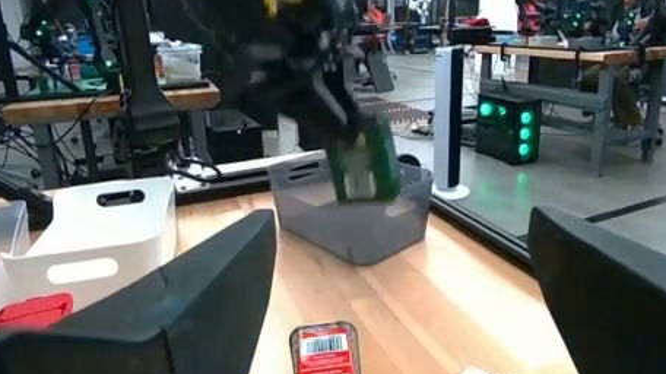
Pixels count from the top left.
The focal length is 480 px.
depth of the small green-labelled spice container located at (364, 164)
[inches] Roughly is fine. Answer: 16in from the camera.
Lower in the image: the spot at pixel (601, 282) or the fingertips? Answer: The spot at pixel (601, 282) is lower in the image.
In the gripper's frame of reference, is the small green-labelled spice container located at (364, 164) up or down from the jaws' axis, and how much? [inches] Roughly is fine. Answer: Go 4in down.
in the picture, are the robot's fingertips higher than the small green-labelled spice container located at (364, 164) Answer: No.
